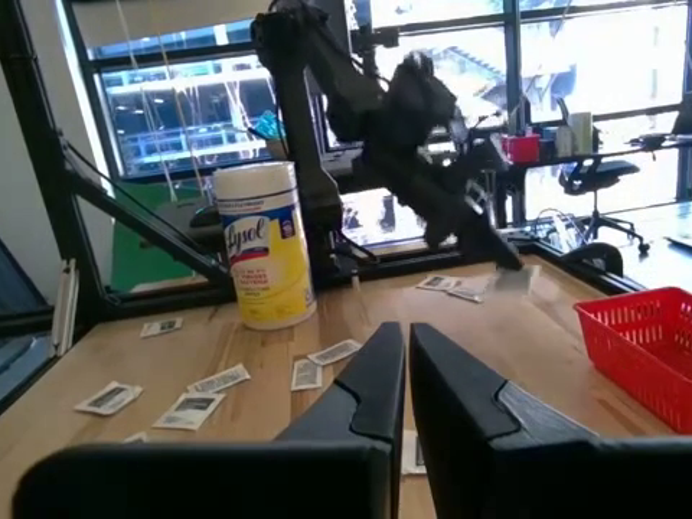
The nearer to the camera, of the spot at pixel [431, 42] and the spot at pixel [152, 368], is the spot at pixel [152, 368].
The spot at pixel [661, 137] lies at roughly 2514 mm from the camera.
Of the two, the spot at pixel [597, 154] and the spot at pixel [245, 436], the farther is the spot at pixel [597, 154].
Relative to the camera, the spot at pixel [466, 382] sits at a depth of 74 mm.
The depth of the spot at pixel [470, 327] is 559 mm.
